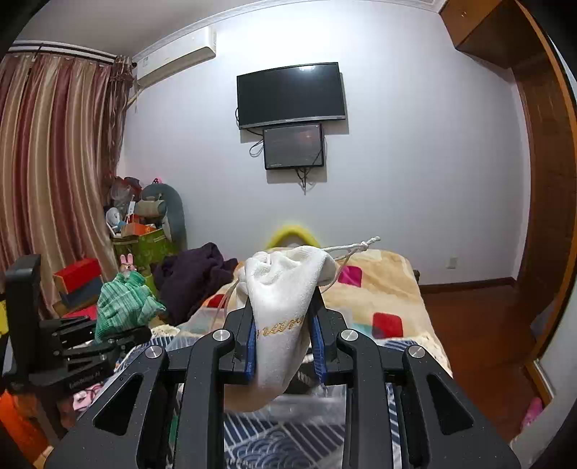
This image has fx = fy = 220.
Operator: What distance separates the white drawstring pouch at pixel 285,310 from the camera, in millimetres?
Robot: 91 millimetres.
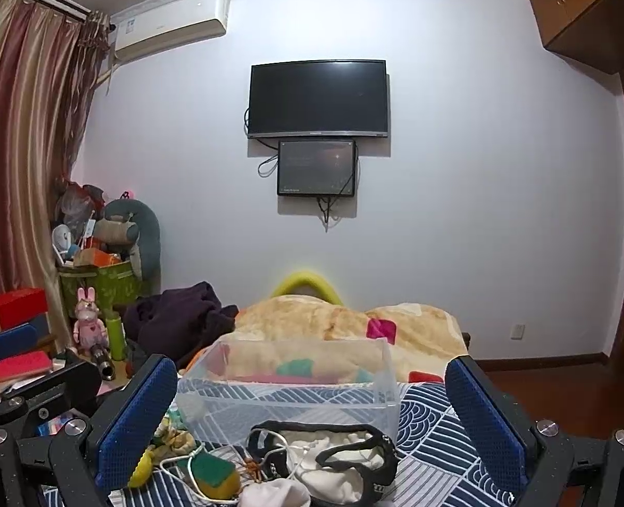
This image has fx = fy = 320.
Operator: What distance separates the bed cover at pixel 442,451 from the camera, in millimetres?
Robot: 280 millimetres.
